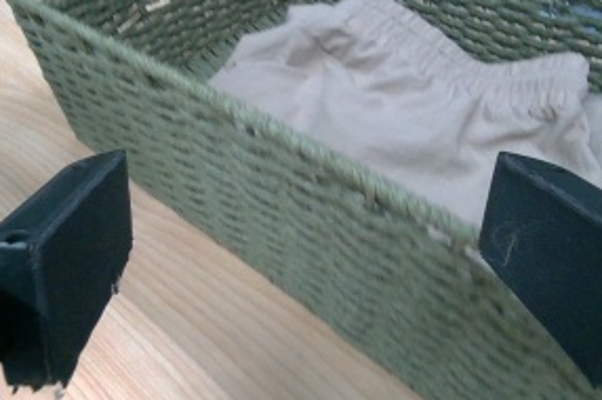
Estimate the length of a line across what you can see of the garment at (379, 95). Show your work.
Physical span ≈ 23.5 cm
Edge pixels: (235, 51), (595, 161)
Span in pixels = √((595 − 235)² + (161 − 51)²) = 376 px
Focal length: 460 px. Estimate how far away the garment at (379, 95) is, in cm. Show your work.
Depth = focal length × physical span / span in pixels = 460 × 23.5 / 376 = 28.8 cm
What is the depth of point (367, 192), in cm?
14.1
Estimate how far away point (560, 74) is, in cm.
27.3
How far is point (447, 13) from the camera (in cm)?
35.9
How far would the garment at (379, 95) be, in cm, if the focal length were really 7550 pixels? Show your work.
Depth = focal length × physical span / span in pixels = 7550 × 23.5 / 376 = 471.9 cm
